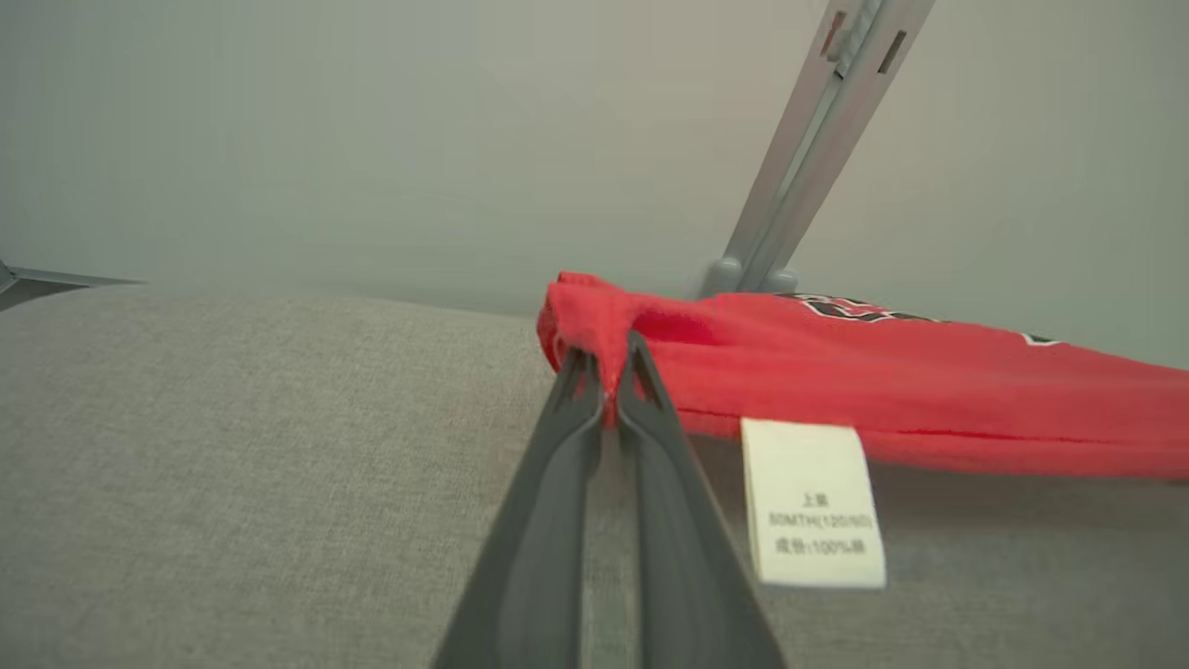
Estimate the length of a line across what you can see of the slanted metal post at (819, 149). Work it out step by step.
Physical span ≈ 7.9 cm
Opposite edges: (776, 128), (845, 162)
Span in pixels = √((845 - 776)² + (162 - 128)²) = 77 px
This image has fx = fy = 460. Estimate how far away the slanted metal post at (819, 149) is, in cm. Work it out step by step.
Distance = focal length · physical span / span in pixels = 460 · 7.9 / 77 = 47.2 cm
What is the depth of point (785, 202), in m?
0.49
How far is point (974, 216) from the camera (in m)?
0.48
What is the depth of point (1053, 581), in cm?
19.4
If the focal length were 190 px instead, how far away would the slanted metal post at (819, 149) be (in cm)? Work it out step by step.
Distance = focal length · physical span / span in pixels = 190 · 7.9 / 77 = 19.5 cm
